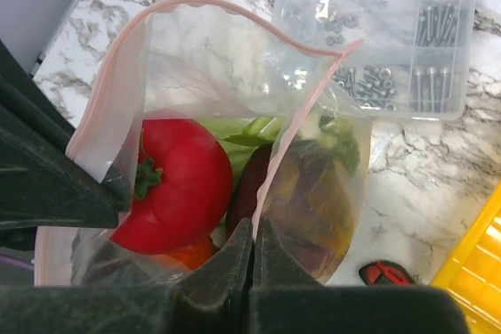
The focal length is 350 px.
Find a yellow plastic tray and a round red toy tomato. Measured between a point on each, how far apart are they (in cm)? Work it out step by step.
Yellow plastic tray: pixel (497, 273), depth ≈ 32.9 cm
Round red toy tomato: pixel (183, 182), depth ≈ 17.3 cm
Difference across the image ≈ 27.3 cm
Depth difference = 32.9 - 17.3 = 15.6 cm
Straight-line distance = √(difference across the image² + depth difference²) = √(27.3² + 15.6²) = 31.4 cm
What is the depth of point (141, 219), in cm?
17.0
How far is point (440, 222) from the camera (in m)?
0.35
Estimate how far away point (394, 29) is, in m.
0.38
